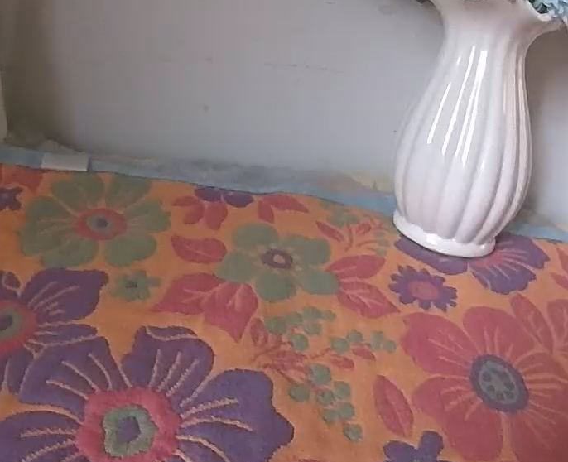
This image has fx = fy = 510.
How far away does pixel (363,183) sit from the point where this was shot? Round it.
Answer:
40 cm
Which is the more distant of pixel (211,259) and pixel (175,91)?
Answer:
Pixel (175,91)
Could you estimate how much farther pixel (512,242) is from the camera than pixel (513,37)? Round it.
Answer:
8 cm
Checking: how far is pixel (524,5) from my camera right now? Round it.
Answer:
24 cm
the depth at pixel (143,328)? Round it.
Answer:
22 cm
